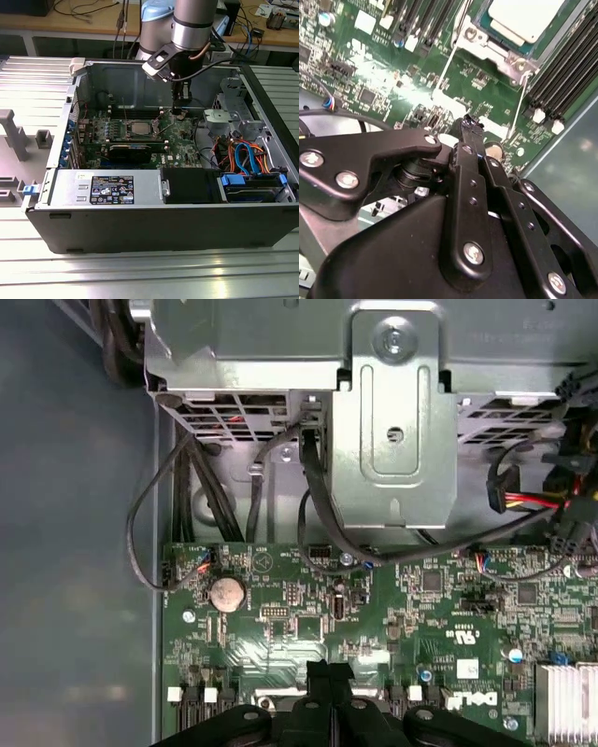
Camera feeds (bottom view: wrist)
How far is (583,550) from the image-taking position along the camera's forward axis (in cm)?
21.8

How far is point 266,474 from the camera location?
0.782 feet

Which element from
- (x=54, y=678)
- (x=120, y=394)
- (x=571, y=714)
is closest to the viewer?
(x=54, y=678)

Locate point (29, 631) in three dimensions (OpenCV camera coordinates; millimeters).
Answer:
(-85, 33, 116)

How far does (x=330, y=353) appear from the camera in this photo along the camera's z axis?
0.14 meters

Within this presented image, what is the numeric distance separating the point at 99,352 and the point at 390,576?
0.19m

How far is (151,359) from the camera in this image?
142mm

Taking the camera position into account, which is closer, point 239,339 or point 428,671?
point 239,339

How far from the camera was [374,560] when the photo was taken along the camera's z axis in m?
0.20

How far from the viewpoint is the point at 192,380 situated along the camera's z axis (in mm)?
143

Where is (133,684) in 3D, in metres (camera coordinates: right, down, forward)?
(-0.086, 0.081, 0.190)

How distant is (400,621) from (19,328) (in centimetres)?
21.7

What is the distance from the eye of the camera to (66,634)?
134mm

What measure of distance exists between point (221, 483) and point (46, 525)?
0.412ft

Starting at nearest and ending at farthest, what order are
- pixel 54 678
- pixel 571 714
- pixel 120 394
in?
pixel 54 678
pixel 120 394
pixel 571 714

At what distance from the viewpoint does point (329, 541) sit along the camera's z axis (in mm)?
233

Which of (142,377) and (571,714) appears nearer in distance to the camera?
(142,377)

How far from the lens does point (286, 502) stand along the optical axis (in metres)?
0.24

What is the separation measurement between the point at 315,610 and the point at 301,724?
0.13m

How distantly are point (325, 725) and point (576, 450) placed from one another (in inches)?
5.69

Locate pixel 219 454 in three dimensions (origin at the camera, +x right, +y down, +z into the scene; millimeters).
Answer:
(-52, -48, 240)

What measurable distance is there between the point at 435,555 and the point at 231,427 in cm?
14.1

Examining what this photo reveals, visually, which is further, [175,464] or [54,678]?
[175,464]
